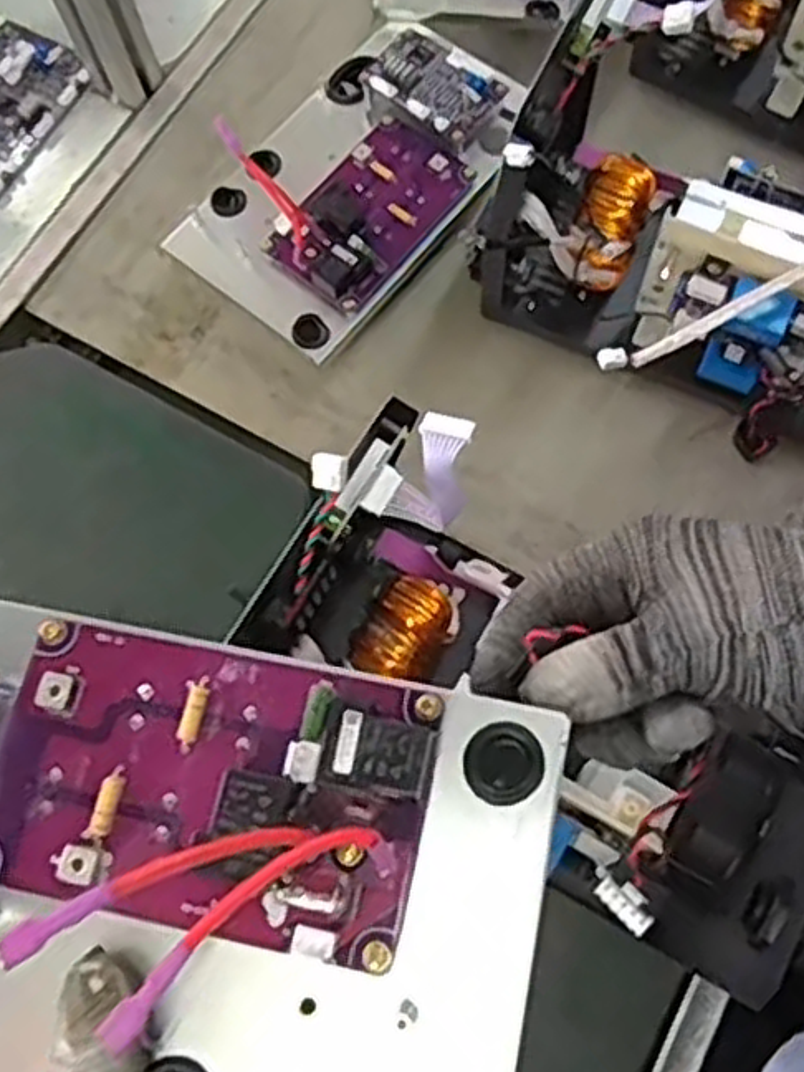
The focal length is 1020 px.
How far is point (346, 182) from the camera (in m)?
0.688
